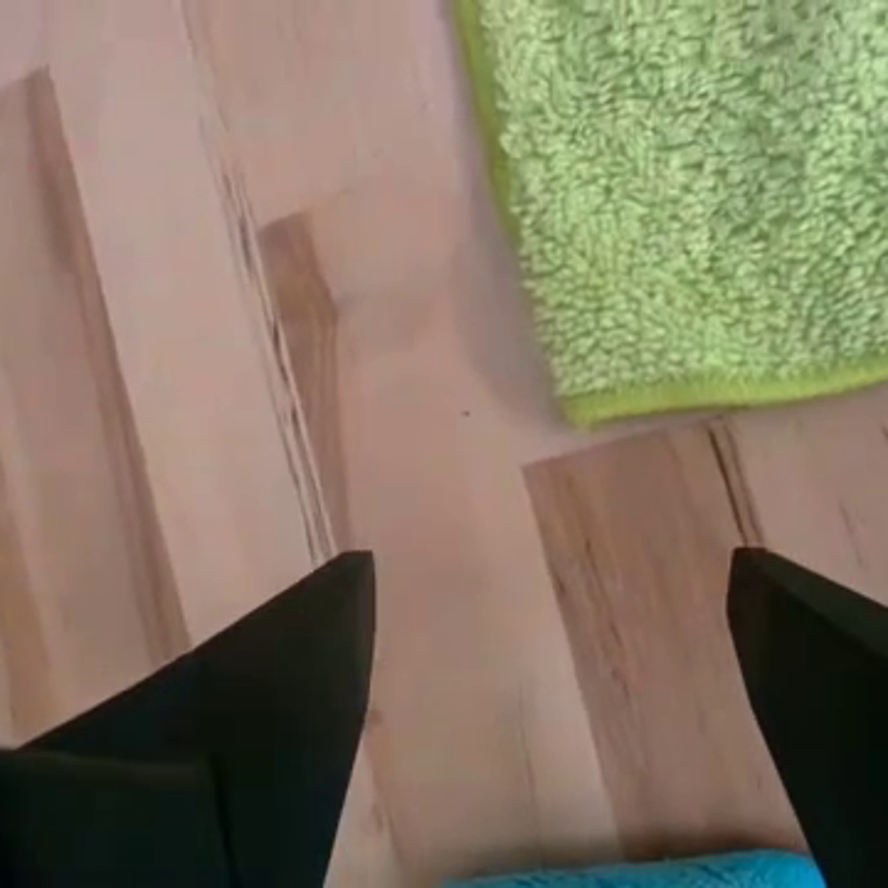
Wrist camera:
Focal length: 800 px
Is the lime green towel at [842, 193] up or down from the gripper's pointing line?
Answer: up
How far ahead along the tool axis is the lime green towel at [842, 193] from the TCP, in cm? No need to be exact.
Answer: 4 cm
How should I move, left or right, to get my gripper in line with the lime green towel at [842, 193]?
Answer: right
